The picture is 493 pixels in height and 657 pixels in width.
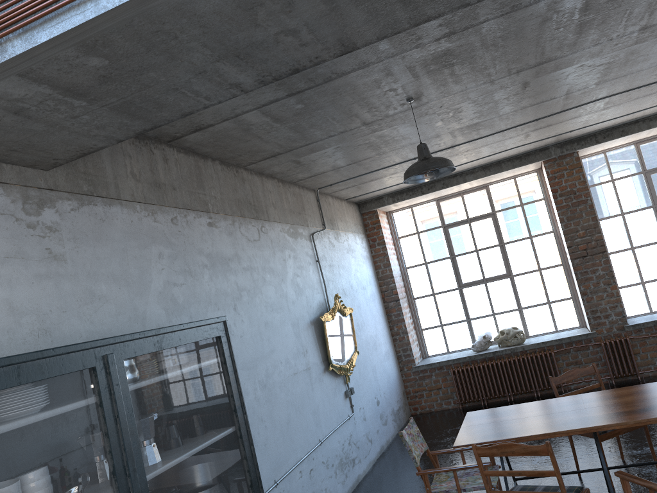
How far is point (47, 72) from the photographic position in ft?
7.90

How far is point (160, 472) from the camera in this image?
3008mm

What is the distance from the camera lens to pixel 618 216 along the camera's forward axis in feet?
31.8

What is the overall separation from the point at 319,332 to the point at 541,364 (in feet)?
13.7

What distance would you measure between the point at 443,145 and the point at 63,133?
5.34 m

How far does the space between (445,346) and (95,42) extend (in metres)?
9.34

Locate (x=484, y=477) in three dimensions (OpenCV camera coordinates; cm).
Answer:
(112, 166, 409)

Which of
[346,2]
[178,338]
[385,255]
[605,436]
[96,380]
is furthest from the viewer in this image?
[385,255]

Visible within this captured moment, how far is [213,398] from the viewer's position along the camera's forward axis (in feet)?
11.9

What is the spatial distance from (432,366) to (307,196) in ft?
13.0

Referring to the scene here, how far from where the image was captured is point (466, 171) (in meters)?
9.74

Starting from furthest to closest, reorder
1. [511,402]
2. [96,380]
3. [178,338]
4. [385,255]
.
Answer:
[385,255] → [511,402] → [178,338] → [96,380]

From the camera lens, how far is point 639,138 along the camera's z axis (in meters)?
9.49

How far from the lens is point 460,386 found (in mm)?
9584

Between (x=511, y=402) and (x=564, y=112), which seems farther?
(x=511, y=402)

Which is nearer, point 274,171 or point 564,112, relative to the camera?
point 274,171

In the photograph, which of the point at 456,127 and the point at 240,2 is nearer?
the point at 240,2

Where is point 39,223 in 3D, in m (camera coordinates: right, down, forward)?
(-1.74, -0.14, 3.42)

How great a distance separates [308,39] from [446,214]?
836cm

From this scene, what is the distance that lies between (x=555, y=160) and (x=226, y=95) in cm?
761

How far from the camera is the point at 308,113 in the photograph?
5.06 metres

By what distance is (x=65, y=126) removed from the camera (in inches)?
118

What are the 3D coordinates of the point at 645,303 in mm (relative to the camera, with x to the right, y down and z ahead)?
(5317, 964, 9555)
